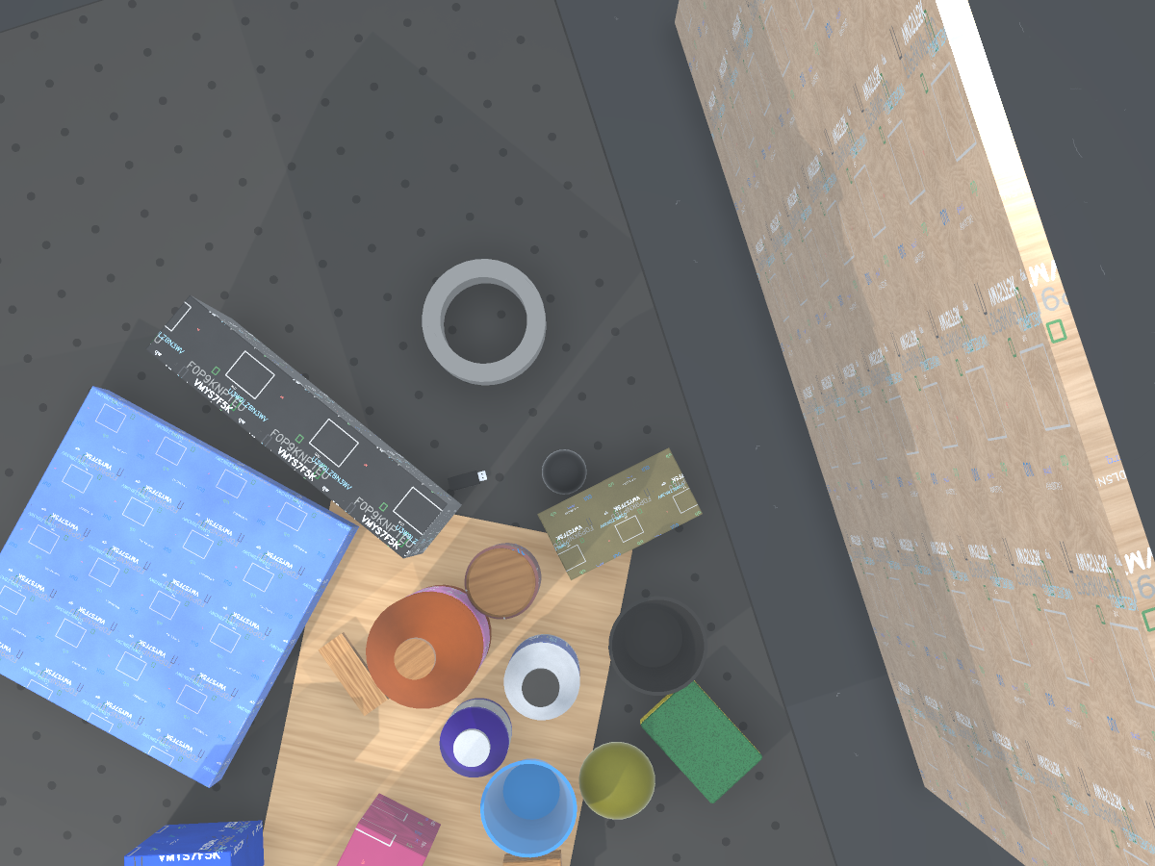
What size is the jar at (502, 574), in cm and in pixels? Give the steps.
True size ~ 6.2 cm
Endpoints: (502, 543), (502, 619)
Apparent size = 619 - 543 = 76 px
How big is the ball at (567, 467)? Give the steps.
True size ~ 3.9 cm
Endpoints: (548, 487), (579, 456)
Apparent size = sqrt((579 - 548)**2 + (487 - 456)**2) = 44 px
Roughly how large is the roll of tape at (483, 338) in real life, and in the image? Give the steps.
True size ~ 11.0 cm
Endpoints: (483, 259), (483, 384)
Apparent size = 384 - 259 = 125 px
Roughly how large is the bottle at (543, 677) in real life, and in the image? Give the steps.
True size ~ 6.1 cm
Endpoints: (504, 677), (579, 677)
Apparent size = 579 - 504 = 75 px
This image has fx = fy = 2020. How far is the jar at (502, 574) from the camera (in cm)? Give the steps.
Distance from the camera = focal length * true size / apparent size = 2020 * 6.2 / 76 = 164.8 cm
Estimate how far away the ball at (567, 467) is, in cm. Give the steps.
Distance from the camera = focal length * true size / apparent size = 2020 * 3.9 / 44 = 179.0 cm
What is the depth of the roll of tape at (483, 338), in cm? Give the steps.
Distance from the camera = focal length * true size / apparent size = 2020 * 11.0 / 125 = 177.8 cm
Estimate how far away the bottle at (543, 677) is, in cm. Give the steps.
Distance from the camera = focal length * true size / apparent size = 2020 * 6.1 / 75 = 164.3 cm
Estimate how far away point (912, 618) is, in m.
2.29
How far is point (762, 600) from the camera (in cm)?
267.4
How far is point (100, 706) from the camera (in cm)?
173.9
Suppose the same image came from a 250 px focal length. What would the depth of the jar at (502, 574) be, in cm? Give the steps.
Distance from the camera = focal length * true size / apparent size = 250 * 6.2 / 76 = 20.4 cm
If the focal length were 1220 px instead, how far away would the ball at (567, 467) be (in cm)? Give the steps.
Distance from the camera = focal length * true size / apparent size = 1220 * 3.9 / 44 = 108.1 cm
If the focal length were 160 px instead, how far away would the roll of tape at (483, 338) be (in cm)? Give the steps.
Distance from the camera = focal length * true size / apparent size = 160 * 11.0 / 125 = 14.1 cm
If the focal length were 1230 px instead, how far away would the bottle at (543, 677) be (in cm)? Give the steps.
Distance from the camera = focal length * true size / apparent size = 1230 * 6.1 / 75 = 100.0 cm
